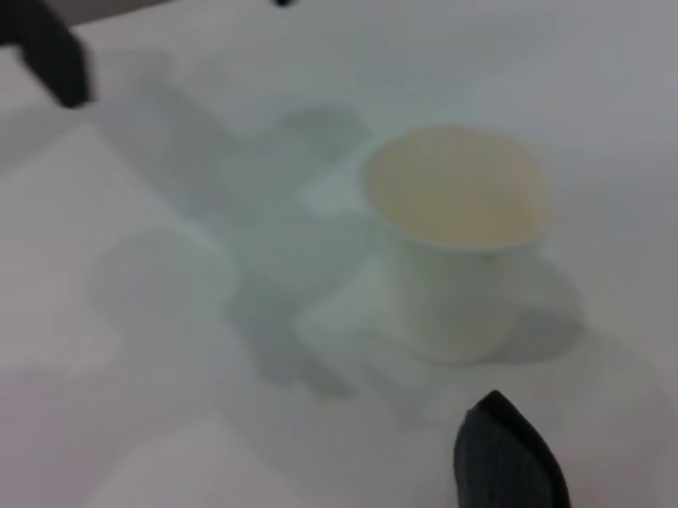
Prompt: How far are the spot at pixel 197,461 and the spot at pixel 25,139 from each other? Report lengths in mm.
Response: Roughly 277 mm

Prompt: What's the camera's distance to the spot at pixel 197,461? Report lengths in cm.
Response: Roughly 26.7 cm

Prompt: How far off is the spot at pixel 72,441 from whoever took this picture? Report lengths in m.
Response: Roughly 0.277 m

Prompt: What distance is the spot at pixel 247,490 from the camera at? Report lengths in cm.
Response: Roughly 25.7 cm

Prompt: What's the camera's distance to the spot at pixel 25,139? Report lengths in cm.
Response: Roughly 43.1 cm

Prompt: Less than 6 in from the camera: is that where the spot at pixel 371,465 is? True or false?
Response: False

